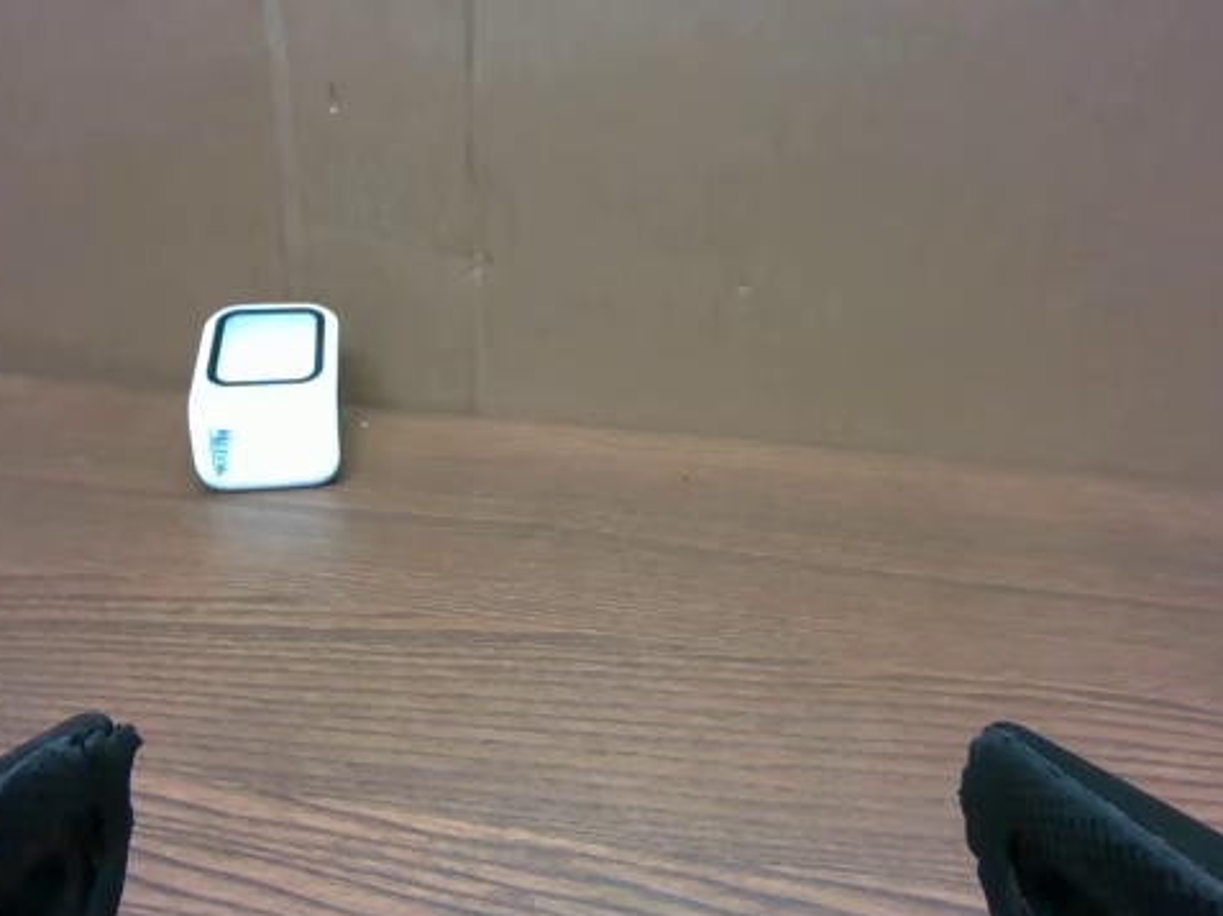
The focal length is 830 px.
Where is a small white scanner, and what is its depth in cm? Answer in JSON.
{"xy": [264, 438], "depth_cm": 51.4}
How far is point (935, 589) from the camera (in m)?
0.45
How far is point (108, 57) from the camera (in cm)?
58.9
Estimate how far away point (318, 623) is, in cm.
41.2
